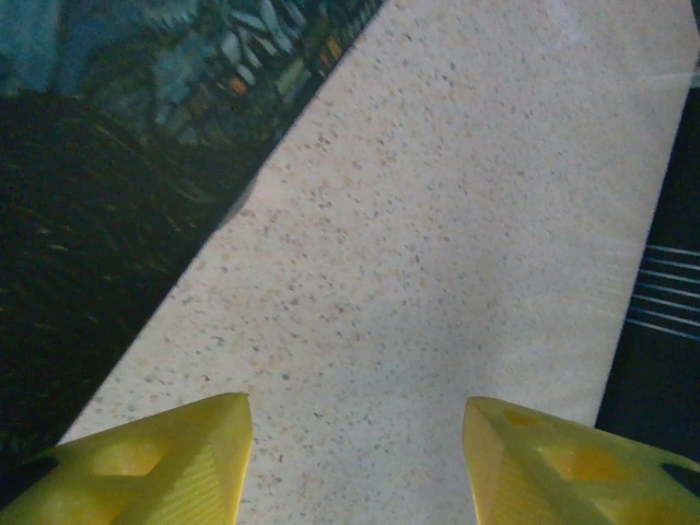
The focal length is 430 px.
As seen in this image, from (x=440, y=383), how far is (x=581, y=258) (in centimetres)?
23.2

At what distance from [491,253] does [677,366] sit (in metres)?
0.46

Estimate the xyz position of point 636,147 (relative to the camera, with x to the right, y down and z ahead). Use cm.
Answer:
(31.8, -12.7, 46.7)

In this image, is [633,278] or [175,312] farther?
[633,278]

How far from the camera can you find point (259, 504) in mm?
199

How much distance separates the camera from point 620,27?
14.52 inches

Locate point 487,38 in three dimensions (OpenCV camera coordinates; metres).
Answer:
(0.079, -0.128, 0.243)

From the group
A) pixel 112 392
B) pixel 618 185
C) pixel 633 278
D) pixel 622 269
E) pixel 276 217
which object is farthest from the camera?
pixel 633 278

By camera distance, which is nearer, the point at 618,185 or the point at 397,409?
the point at 397,409

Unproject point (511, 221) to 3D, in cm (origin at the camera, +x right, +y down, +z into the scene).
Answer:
(11.7, -2.9, 30.7)

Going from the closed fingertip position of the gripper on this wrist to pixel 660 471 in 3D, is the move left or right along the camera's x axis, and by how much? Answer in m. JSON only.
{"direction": "right", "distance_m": 0.043}

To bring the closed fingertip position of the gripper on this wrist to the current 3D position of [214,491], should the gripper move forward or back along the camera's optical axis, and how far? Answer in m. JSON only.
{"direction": "back", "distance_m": 0.021}

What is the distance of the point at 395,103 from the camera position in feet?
0.67

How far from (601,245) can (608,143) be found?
4.27 inches

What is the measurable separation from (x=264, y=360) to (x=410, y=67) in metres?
0.15

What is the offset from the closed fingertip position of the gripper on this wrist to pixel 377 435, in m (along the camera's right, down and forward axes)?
(0.015, 0.068, 0.158)

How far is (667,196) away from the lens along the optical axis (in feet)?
1.97

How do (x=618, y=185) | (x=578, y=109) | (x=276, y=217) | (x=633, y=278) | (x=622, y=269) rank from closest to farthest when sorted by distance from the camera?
1. (x=276, y=217)
2. (x=578, y=109)
3. (x=618, y=185)
4. (x=622, y=269)
5. (x=633, y=278)

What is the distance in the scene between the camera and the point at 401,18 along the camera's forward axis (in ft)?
0.64

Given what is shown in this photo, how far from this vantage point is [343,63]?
7.07 inches

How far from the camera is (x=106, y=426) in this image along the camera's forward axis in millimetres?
144

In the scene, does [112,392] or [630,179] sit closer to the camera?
[112,392]

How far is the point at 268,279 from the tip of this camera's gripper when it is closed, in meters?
0.09

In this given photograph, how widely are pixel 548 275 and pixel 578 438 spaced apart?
1.089ft

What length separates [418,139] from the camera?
22.1 centimetres

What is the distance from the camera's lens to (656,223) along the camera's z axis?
1.973 feet
